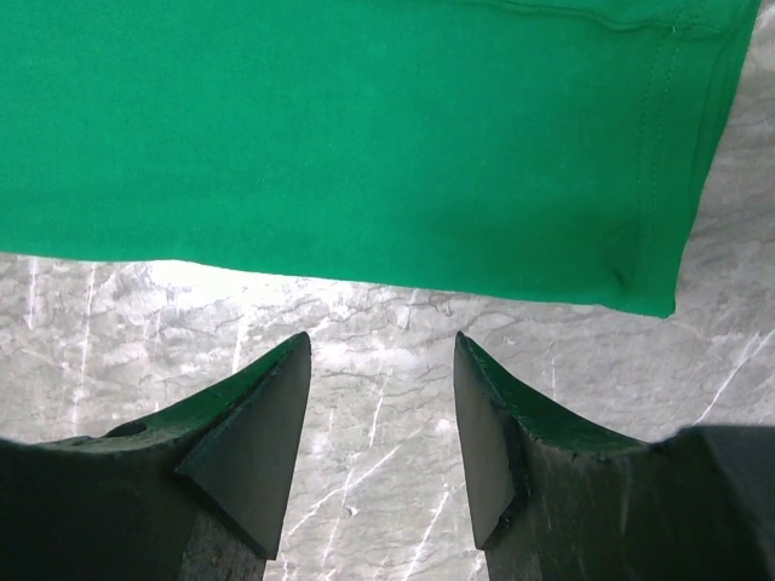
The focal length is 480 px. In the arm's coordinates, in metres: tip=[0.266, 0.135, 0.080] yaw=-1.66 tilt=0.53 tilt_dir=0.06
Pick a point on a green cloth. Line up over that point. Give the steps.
Green cloth: pixel (499, 148)
Going straight down, the gripper lands at: (400, 275)
Error right in the image ≈ 0.039 m
Error up in the image ≈ 0.055 m
Image right, in the arm's axes = (cos(yaw), sin(yaw)) = (cos(-1.66), sin(-1.66)) = (-0.089, -0.996)
Image up, in the arm's axes = (-sin(yaw), cos(yaw)) = (0.996, -0.089)
Move = error right × image right + error up × image up = 0.039 × (-0.089, -0.996) + 0.055 × (0.996, -0.089) = (0.051, -0.044) m
Goal = tip + move = (0.266, 0.135) + (0.051, -0.044) = (0.317, 0.091) m
Distance to move = √(0.051² + (-0.044)²) = 0.067 m
Lined up before moving (within 0.02 m)? 0.067 ≥ 0.02, so no
